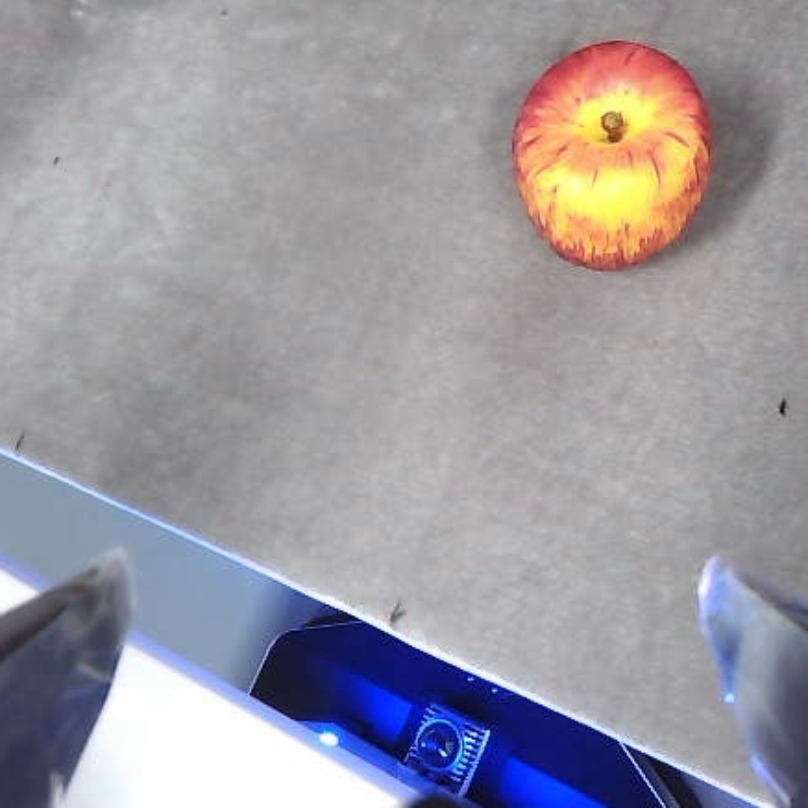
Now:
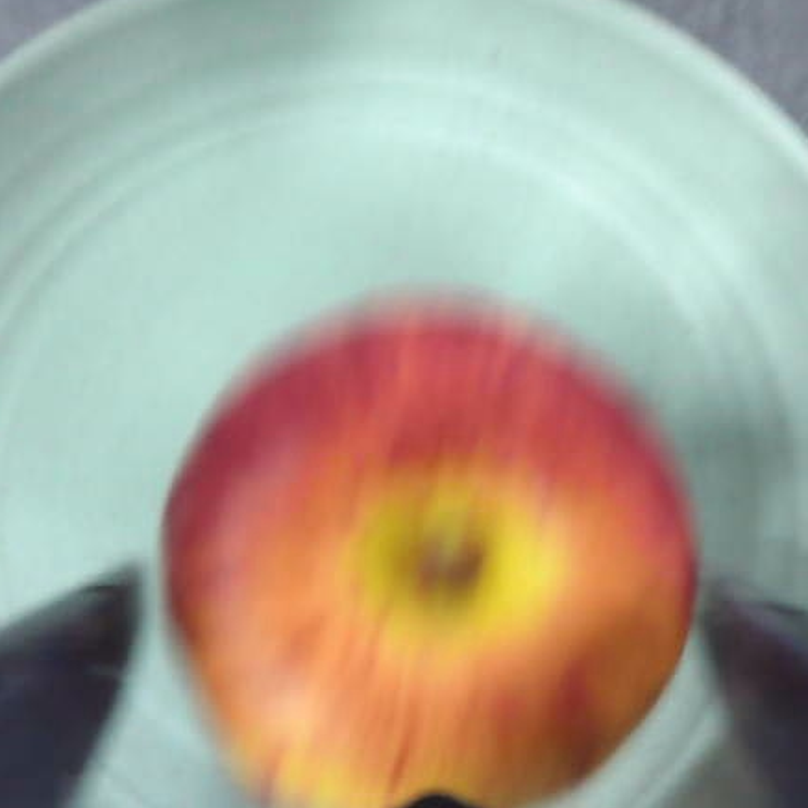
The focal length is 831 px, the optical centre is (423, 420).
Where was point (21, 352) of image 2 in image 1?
[148, 207]
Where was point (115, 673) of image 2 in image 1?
on the gripper
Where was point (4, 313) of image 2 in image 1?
[138, 197]
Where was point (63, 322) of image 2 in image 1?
[160, 190]
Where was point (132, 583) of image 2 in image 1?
on the gripper
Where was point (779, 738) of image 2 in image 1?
on the gripper
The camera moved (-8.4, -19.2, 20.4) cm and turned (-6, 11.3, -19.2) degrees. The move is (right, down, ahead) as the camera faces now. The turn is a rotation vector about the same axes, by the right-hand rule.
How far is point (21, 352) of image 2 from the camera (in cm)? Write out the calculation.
Same point in image 1: (148, 207)
Lens distortion: small
Without the rotation = (148, 207) rotated by (6, -11.3, 19.2) degrees = (54, -29)
Shift in y = -29 - 352 = -381 px
Pixels from centre = -29 - 420 = -449 px
Depth = (focal length × move down - pixels from centre × move ahead) / shift = (831 × (-19.2) - (-449) × 20.4) / (-381) = (-15955.2 - (-9159.6)) / (-381) = -6795.6 / (-381) = 17.8 cm
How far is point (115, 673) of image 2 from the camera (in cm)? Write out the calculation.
Same point in image 1: it moves with the camera, so can't triangulate
Estimated depth ≈ 12.1 cm
